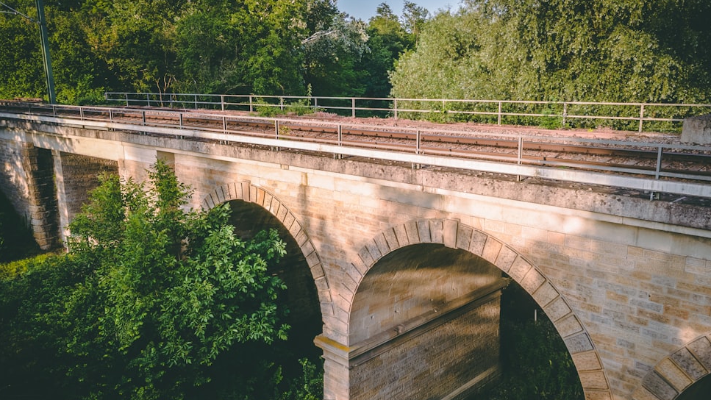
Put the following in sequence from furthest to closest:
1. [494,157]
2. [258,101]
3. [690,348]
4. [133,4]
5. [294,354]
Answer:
[133,4], [258,101], [294,354], [494,157], [690,348]

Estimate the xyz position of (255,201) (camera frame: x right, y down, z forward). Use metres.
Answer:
(-2.07, 0.02, 11.51)

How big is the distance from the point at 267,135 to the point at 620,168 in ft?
21.9

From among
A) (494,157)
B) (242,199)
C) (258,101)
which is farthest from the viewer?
(258,101)

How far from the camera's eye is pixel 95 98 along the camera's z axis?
26714 mm

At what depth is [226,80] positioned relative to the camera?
26.9 metres

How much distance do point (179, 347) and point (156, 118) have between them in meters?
10.8

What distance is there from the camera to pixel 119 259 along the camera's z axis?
11.1 m

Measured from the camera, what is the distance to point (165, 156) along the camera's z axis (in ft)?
45.3

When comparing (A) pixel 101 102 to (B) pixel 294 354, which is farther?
(A) pixel 101 102

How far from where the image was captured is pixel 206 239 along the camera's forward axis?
1054 centimetres

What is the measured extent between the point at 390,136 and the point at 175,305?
214 inches

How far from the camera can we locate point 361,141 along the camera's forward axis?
11.1 meters

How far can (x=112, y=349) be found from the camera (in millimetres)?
10276

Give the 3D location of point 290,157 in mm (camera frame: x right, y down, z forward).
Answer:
(-1214, -785, 10317)

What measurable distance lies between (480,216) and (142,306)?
6.08 meters

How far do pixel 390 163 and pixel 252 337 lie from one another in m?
4.09

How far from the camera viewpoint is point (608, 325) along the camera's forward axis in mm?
6785

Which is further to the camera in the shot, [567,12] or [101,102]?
[101,102]

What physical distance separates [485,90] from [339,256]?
46.5ft

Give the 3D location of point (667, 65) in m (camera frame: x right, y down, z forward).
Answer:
(9.37, -4.05, 16.50)

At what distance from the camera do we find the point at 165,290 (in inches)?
396

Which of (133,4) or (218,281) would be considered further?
(133,4)
